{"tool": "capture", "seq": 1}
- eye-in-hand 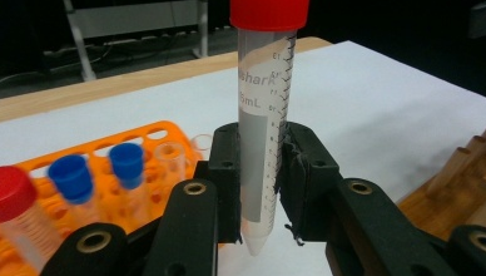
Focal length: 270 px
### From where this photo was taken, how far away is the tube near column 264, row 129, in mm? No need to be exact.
79 millimeters

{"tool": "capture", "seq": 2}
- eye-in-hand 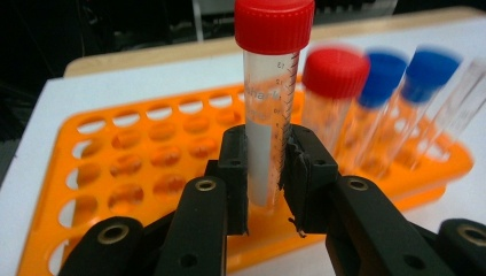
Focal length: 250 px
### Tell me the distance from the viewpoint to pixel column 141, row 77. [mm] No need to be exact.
297 millimeters

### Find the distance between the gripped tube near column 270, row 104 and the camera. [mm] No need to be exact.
70 millimeters

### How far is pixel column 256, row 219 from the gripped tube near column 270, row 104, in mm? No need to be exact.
58 millimeters

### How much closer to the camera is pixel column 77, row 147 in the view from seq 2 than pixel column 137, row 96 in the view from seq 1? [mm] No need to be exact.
212 millimeters

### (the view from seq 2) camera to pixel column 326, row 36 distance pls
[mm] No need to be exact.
439 millimeters

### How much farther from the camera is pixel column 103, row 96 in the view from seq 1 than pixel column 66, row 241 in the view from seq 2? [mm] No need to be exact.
284 millimeters

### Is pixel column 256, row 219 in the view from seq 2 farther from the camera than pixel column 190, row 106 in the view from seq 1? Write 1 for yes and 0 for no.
0

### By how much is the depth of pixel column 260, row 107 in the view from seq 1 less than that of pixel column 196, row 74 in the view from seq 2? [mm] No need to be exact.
229 millimeters

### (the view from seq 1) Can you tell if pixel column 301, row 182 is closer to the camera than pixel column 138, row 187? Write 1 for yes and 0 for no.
1

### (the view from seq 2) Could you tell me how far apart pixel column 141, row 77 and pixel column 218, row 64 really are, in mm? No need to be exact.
97 millimeters

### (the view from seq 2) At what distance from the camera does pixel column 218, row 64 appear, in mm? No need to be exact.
324 millimeters

